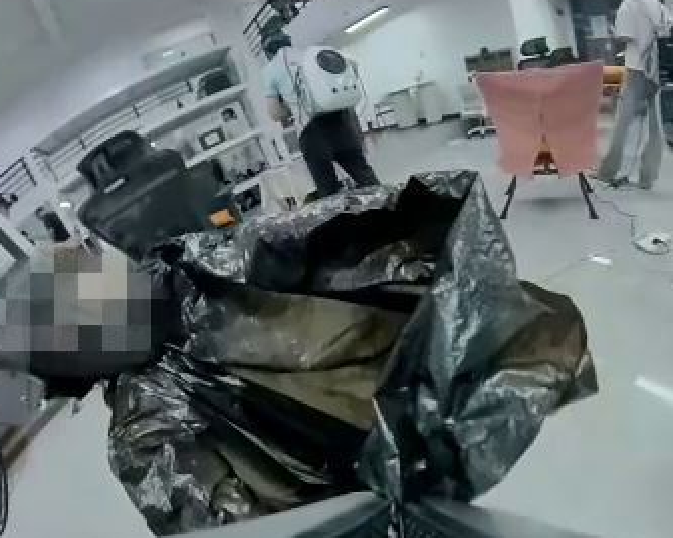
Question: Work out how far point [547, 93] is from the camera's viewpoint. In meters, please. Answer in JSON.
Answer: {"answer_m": 1.247}

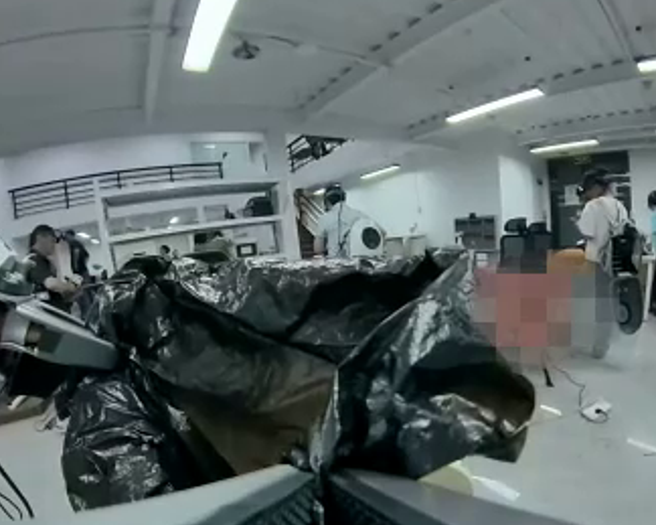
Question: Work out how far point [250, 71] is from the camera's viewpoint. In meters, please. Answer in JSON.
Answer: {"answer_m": 2.972}

